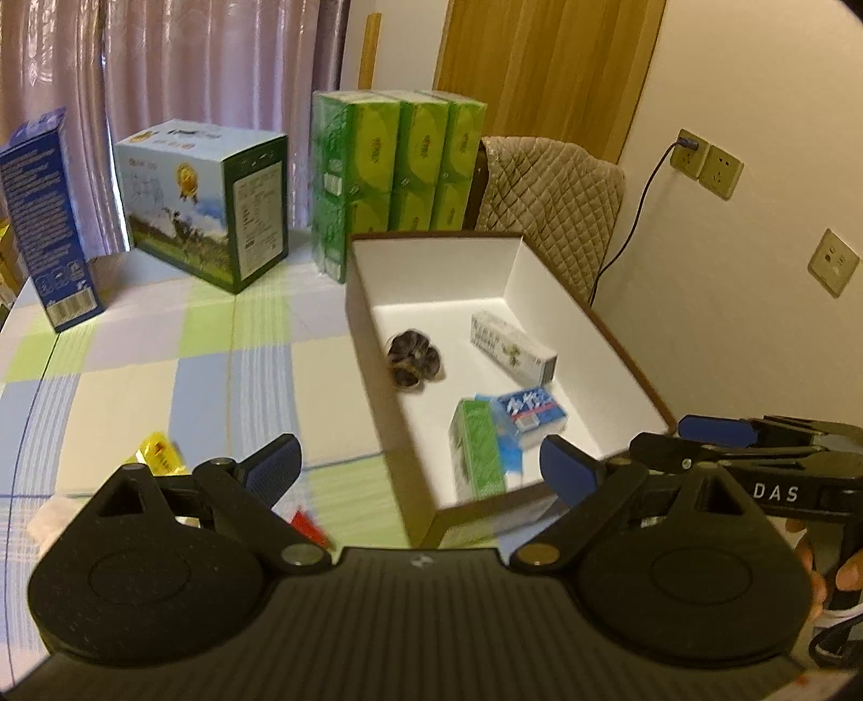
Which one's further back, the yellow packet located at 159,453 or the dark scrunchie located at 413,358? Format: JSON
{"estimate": "dark scrunchie"}

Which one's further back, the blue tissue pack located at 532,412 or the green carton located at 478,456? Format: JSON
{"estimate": "blue tissue pack"}

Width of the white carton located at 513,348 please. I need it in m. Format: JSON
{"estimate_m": 0.052}

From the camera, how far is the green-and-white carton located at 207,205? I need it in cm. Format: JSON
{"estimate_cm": 42.5}

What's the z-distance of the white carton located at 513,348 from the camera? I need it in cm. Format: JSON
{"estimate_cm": 46.2}

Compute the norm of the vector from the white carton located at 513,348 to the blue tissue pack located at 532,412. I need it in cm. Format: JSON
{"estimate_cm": 8.6}

